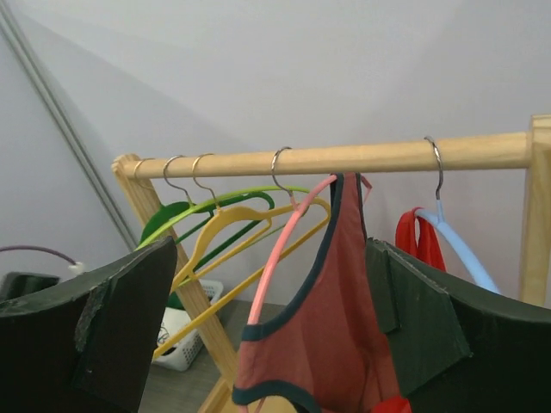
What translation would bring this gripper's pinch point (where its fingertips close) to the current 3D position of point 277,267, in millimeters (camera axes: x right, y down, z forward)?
(5, 142, 737)

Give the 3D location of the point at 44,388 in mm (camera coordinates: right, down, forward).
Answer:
(-48, 38, 70)

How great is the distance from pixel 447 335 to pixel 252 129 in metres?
0.651

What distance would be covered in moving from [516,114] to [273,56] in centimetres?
40.3

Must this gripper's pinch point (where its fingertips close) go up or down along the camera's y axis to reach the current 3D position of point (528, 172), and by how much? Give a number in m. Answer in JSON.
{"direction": "up", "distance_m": 0.043}

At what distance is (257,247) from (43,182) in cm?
57.6

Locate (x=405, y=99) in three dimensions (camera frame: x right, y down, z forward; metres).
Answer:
(0.211, -0.176, 0.552)

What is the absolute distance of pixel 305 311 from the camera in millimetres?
405

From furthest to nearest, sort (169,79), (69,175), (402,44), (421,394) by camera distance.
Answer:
(69,175) → (169,79) → (402,44) → (421,394)

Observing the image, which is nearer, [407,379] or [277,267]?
[407,379]

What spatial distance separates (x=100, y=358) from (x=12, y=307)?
0.089 ft

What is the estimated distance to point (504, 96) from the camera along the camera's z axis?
19.52 inches

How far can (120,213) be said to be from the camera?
103.1cm

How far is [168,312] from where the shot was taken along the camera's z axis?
0.902 metres

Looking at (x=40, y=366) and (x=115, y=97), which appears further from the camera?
(x=115, y=97)

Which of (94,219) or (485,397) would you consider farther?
(94,219)

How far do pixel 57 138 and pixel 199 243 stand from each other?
0.683 m

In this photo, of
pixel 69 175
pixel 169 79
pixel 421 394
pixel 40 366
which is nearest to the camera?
pixel 40 366

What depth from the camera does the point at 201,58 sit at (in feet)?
2.156

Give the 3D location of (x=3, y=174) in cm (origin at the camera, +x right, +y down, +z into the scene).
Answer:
(-64.2, -7.5, 78.2)

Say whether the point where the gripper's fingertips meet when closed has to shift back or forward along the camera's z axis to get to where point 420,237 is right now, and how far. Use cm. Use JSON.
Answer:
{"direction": "forward", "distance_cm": 27.1}

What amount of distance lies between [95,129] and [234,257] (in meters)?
0.502

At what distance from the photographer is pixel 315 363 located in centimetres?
44.7

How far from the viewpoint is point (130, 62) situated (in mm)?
727

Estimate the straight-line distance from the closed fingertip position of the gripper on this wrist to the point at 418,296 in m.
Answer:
0.069

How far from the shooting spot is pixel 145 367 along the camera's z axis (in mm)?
116

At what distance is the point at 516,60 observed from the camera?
1.539 ft
